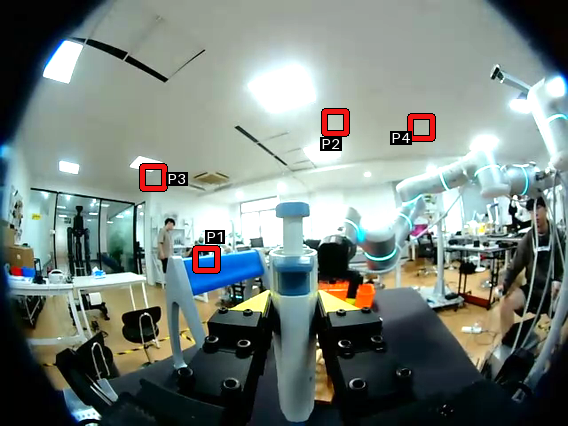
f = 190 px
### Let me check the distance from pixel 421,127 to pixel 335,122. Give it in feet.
5.0 ft.

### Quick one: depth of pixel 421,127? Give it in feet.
7.6 ft.

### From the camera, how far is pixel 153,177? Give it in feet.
11.2 ft.

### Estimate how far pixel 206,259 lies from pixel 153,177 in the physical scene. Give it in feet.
14.7 ft.

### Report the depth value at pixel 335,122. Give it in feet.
8.0 ft.

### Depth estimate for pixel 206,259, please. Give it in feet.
1.1 ft.

